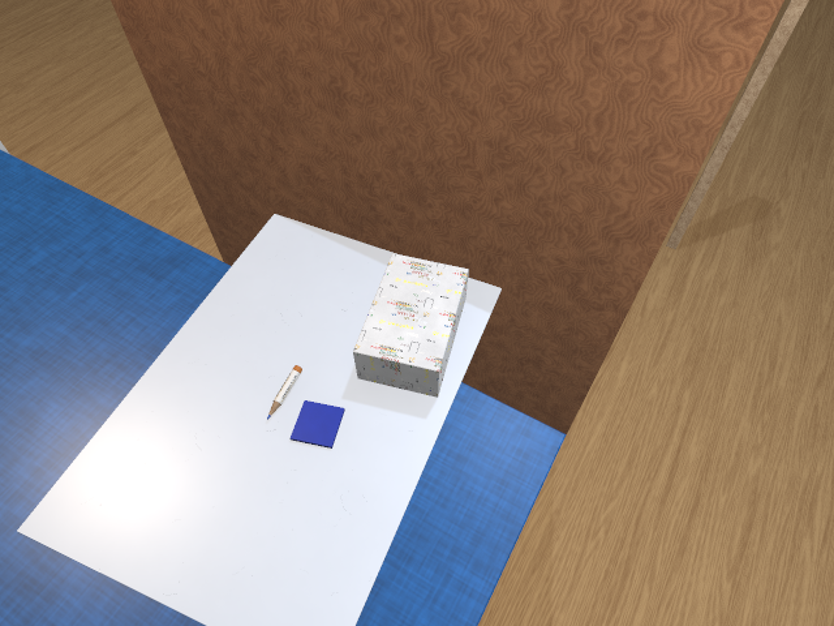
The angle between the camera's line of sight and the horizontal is 55 deg.
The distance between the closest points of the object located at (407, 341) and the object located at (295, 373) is 3.1 inches.
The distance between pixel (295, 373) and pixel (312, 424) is 3.2 inches.
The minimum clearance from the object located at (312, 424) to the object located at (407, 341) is 2.0 inches.
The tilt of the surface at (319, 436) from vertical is 89 deg.
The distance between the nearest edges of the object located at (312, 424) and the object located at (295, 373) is 1.0 inches.
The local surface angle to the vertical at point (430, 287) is 90 deg.
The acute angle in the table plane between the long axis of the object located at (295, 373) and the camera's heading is 23 deg.
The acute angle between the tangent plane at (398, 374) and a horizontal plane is 90 deg.
